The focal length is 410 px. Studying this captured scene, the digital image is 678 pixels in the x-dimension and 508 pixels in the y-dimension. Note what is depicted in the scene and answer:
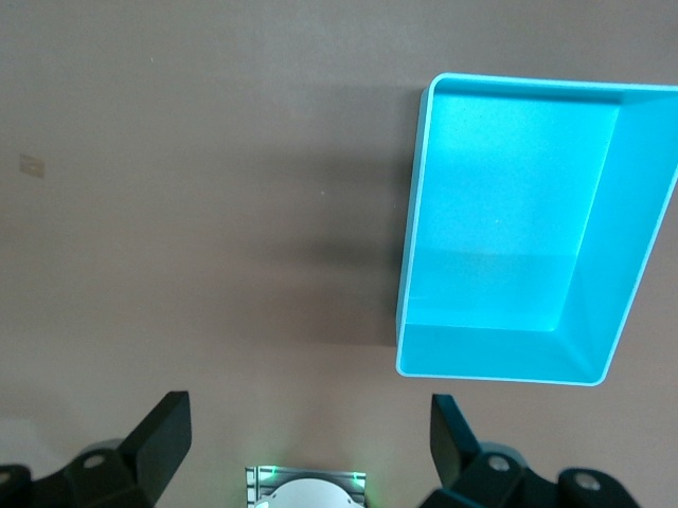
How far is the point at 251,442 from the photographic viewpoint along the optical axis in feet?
2.099

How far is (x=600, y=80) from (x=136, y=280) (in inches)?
23.78

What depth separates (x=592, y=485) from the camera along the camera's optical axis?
0.094 meters

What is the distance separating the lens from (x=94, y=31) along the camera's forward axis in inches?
17.12

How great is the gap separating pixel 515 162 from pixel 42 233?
0.591 meters

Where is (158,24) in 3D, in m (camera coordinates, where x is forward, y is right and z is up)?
(0.431, -0.195, 0.245)

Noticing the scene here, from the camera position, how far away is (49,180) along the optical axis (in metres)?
0.495

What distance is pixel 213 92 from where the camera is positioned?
0.454 metres

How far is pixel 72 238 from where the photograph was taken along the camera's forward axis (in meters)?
0.522

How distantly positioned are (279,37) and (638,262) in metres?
0.442

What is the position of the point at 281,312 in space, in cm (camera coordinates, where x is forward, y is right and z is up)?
(55.3, -8.1, -7.7)

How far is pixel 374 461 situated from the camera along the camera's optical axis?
0.646 metres

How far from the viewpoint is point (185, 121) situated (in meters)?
0.466

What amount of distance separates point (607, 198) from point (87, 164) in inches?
24.01

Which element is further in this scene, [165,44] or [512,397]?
[512,397]

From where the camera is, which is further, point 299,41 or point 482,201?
point 482,201

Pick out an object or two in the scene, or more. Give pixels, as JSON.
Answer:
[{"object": "bin", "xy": [418, 212]}]

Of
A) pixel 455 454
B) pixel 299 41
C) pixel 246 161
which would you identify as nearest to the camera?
pixel 455 454
